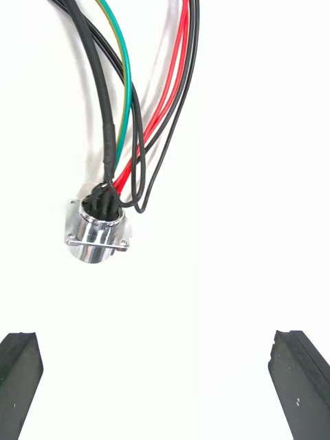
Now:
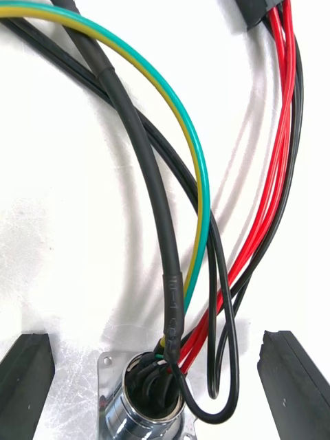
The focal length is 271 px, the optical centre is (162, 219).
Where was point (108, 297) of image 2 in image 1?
[73, 160]
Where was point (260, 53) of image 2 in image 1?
out of view
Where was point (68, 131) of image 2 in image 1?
[39, 33]
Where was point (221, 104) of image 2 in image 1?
[146, 17]
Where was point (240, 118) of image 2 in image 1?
[160, 28]
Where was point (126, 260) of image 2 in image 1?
[84, 133]
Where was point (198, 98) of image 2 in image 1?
[129, 12]
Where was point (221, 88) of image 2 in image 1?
[145, 4]
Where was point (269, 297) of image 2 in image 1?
[188, 167]
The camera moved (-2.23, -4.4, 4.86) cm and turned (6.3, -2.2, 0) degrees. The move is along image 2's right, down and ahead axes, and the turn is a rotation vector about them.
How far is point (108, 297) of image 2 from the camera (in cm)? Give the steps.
In image 1: (73, 160)
Lens distortion: small
Without the rotation = (73, 160) rotated by (-6.3, 2.2, 0) degrees = (86, 191)
Disparity in y = 191 − 297 = -106 px
Pixels from centre = 191 − 219 = -28 px
Depth = (focal length × move down − pixels from centre × move ahead) / disparity = (271 × (-4.4) − (-28) × 4.86) / (-106) = (-1192.4 − (-136.08)) / (-106) = -1056.32 / (-106) = 10.0 cm
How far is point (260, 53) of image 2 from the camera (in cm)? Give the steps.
In image 1: out of view, so can't triangulate
Depth by eye ≈ 8.7 cm
